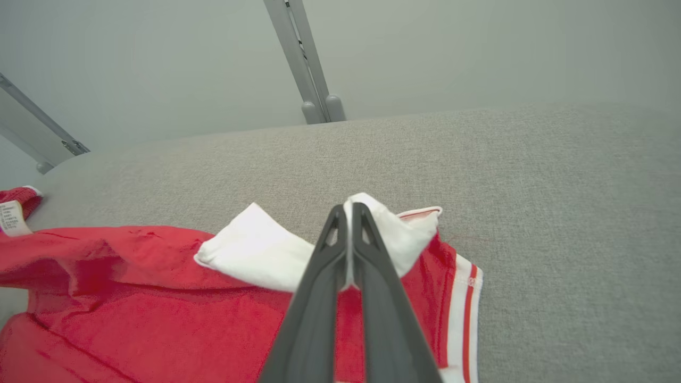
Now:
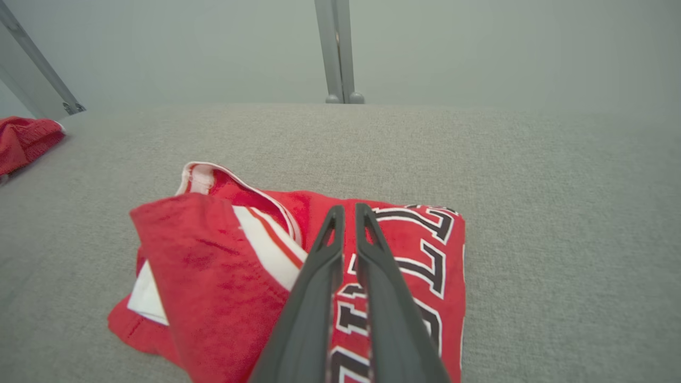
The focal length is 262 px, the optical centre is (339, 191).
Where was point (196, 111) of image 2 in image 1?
[156, 157]
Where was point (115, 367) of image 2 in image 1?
out of view
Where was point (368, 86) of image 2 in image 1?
[344, 90]
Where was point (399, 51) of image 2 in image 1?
[366, 48]
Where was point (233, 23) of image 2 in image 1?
[193, 45]
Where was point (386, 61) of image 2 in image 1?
[355, 60]
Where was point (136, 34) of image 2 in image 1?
[108, 70]
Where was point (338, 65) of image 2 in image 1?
[306, 72]
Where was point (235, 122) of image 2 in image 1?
[187, 168]
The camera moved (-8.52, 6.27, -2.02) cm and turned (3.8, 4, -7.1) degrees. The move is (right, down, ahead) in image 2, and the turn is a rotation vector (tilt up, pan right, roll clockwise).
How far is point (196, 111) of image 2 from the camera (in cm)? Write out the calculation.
Same point in image 1: (156, 157)
Lens distortion: small
Corrected for the turn = (156, 157) rotated by (-3.8, -4, 7.1) degrees = (134, 149)
Disparity in x = 134 - 196 = -62 px
Pixels from centre = 134 - 339 = -205 px
Depth = (focal length · move right - pixels from centre · move ahead) / disparity = (262 · (-8.52) - (-205) · (-2.02)) / (-62) = (-2232.24 - 414.1) / (-62) = -2646.34 / (-62) = 42.7 cm
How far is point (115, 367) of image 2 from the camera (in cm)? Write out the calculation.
Same point in image 1: out of view, so can't triangulate
Depth by eye ≈ 16.1 cm
